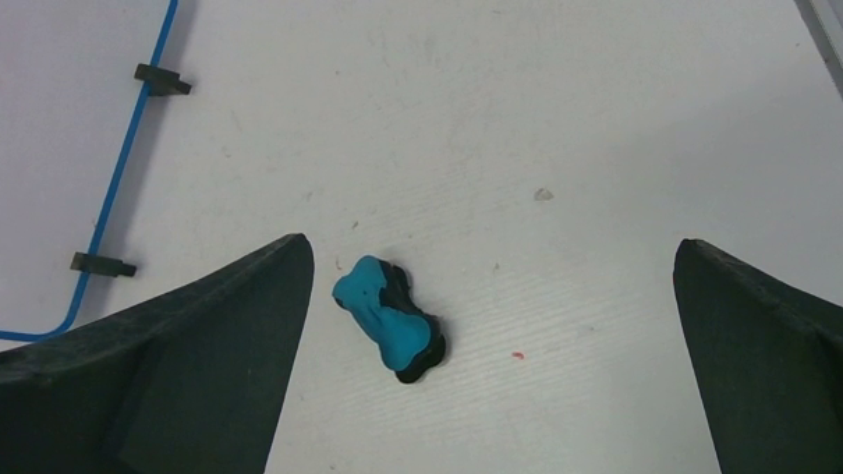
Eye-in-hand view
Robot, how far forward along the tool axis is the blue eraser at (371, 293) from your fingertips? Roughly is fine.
10 centimetres from the fingertips.
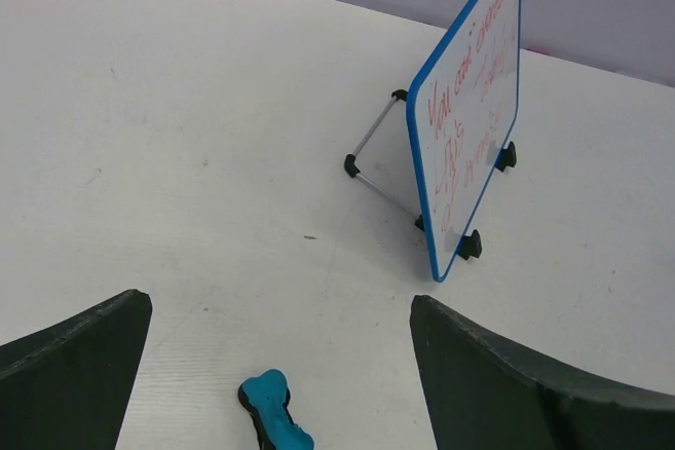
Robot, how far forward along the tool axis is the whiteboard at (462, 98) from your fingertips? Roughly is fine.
26 centimetres from the fingertips.
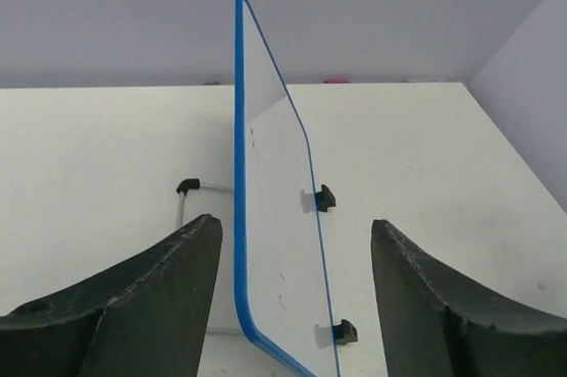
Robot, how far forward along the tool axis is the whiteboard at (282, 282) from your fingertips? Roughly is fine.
4 centimetres from the fingertips.
